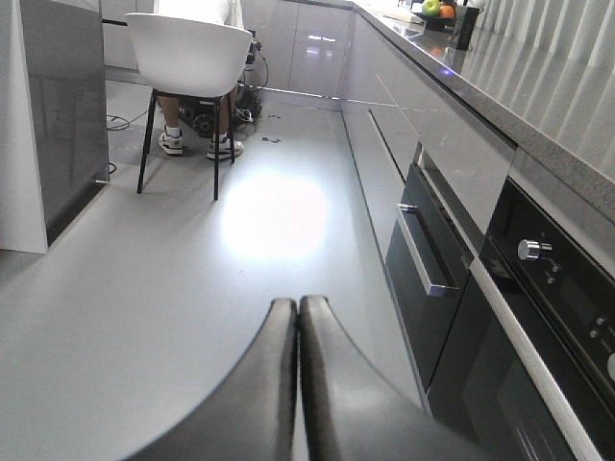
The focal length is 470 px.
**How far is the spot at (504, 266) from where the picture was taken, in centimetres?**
83 cm.

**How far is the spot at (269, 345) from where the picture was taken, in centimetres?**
9 cm.

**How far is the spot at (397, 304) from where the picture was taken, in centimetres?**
162 cm.

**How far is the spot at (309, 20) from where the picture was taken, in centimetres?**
374 cm.

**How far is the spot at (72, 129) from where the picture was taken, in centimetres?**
179 cm.

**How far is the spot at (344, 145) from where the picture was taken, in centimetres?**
318 cm.

